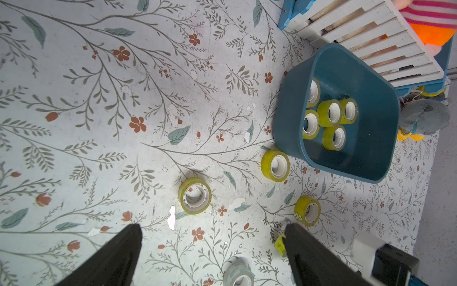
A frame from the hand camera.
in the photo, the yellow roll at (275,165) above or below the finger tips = above
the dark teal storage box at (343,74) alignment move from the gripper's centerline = right 8.7 inches and up 2.3 inches
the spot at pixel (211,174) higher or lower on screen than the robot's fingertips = higher
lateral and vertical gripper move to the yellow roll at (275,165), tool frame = right 3.8 inches and down 2.7 inches
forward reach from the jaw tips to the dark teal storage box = 9.3 inches
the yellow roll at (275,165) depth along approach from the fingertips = 6.4 inches
